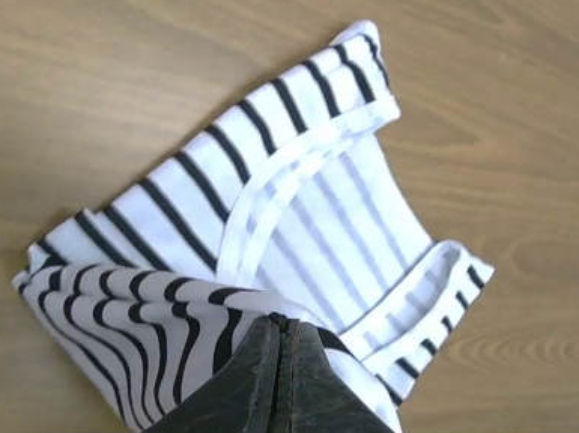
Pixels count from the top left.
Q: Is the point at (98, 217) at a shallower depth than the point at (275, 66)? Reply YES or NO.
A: YES
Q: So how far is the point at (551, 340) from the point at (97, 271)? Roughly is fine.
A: ~36cm
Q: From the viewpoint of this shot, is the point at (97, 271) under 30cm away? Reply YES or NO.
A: YES
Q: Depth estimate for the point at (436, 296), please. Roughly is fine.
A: ~34cm
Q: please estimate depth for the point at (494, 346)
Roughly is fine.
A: ~40cm
